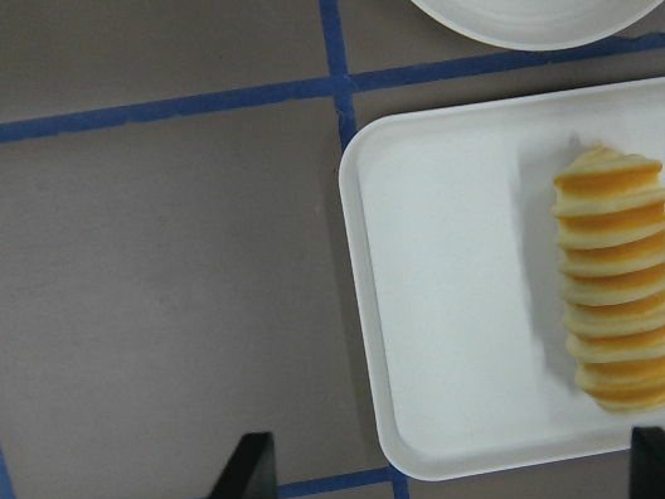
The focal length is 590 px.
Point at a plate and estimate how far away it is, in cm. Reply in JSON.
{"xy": [449, 193], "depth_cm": 33.6}
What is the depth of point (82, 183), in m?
0.322
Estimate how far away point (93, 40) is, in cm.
30.8
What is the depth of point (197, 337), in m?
0.344
